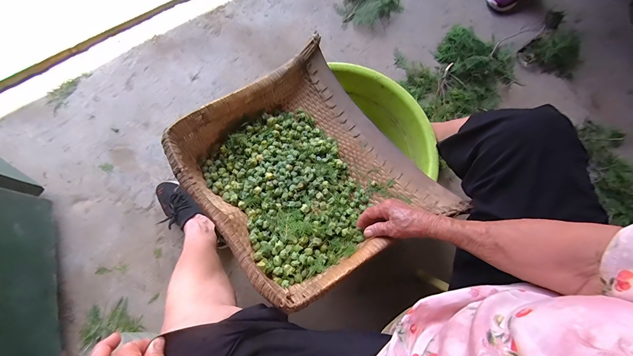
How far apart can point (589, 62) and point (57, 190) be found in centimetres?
163.4

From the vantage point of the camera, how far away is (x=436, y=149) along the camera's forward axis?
638 mm

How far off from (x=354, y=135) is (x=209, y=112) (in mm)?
330

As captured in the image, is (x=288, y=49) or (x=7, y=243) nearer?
(x=7, y=243)

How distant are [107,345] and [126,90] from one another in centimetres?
78.1

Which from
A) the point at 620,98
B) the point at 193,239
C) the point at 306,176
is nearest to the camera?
the point at 306,176

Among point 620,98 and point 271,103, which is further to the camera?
point 620,98

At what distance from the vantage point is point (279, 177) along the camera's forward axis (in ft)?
1.780

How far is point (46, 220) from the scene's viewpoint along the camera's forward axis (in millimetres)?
659

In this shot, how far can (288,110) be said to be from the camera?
25.84 inches

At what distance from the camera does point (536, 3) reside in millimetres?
1048

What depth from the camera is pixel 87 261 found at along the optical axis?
27.63 inches

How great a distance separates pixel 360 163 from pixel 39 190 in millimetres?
800

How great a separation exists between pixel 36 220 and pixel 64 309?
0.224 m

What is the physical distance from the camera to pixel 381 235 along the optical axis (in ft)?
1.578

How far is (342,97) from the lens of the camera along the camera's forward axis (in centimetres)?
69.4

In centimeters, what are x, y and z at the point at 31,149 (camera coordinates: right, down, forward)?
(-79.8, -8.1, 77.8)

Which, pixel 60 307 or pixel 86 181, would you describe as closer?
pixel 60 307

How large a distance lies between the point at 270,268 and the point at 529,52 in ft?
3.461

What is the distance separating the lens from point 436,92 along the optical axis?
2.885 feet

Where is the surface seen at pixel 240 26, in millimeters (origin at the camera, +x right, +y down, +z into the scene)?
(-242, -485, 891)

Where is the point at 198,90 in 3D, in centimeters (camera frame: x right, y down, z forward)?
(-36.3, -27.0, 85.4)

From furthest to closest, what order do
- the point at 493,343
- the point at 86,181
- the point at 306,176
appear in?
the point at 86,181 → the point at 306,176 → the point at 493,343
